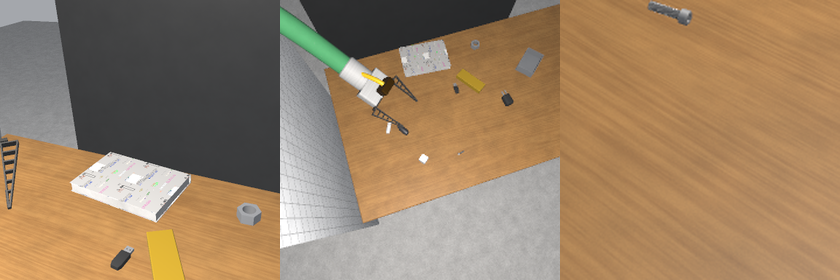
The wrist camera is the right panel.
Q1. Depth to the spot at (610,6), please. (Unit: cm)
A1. 33.5 cm

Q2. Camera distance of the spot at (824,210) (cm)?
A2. 24.0 cm

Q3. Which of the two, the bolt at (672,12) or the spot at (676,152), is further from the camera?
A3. the bolt at (672,12)

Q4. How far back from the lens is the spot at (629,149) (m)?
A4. 0.255 m

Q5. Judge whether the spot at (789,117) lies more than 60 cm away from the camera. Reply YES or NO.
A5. NO

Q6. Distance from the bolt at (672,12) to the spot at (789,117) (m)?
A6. 0.090 m

